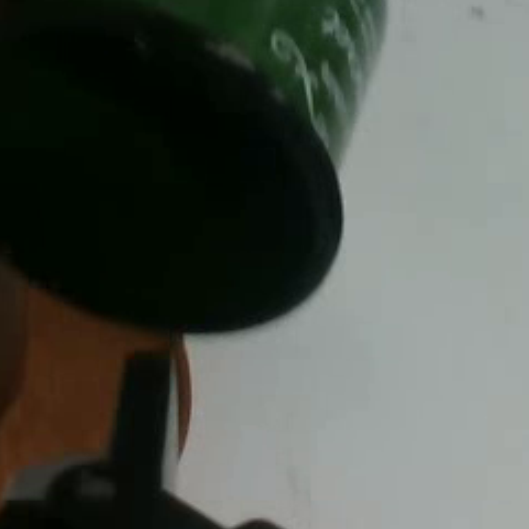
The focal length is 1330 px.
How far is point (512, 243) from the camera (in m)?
0.570
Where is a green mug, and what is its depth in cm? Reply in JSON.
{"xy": [139, 135], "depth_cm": 28.4}
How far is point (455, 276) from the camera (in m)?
0.556
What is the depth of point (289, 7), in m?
0.269
